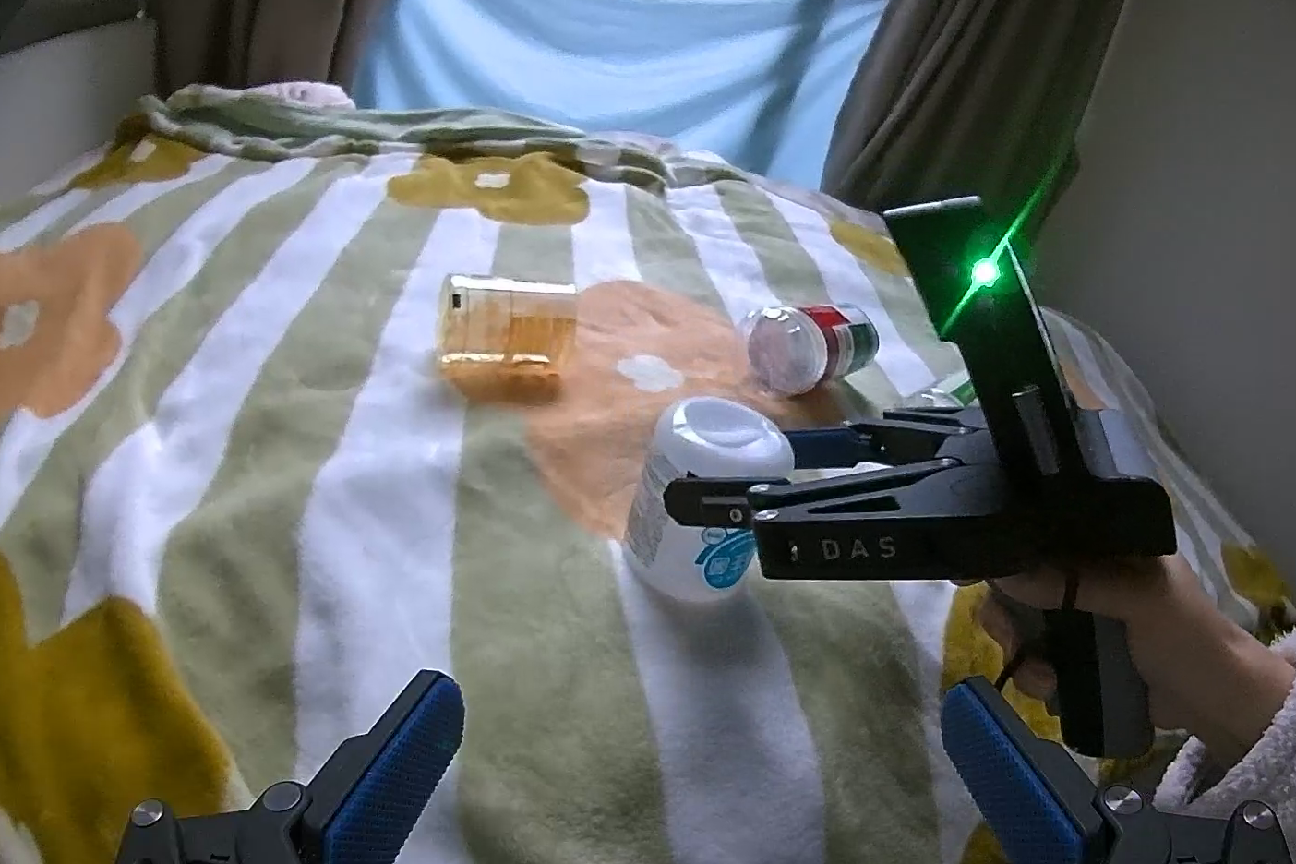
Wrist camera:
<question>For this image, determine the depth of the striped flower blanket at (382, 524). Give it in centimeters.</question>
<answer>21.6 centimeters.</answer>
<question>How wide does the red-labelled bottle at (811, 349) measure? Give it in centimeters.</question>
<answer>5.7 centimeters.</answer>
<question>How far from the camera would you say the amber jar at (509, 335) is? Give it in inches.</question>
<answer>12.1 inches.</answer>
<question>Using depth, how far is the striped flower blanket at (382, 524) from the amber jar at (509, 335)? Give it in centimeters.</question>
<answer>14.5 centimeters.</answer>
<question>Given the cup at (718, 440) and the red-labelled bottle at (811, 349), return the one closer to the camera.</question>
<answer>The cup.</answer>
